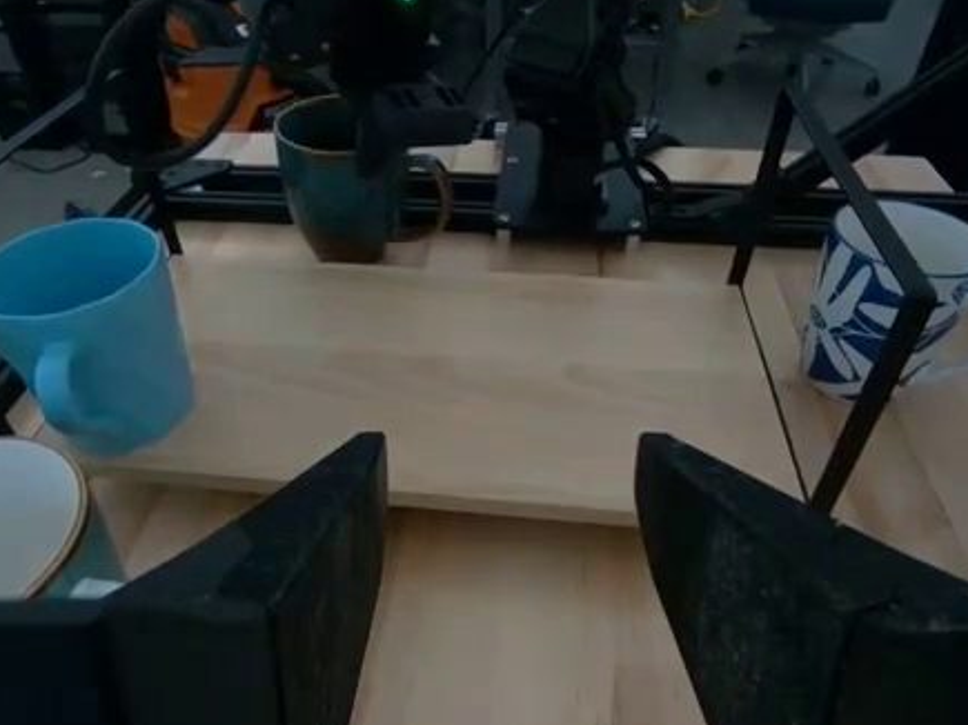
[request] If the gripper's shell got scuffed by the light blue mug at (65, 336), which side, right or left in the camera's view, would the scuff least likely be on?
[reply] right
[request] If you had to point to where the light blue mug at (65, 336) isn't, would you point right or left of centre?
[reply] right
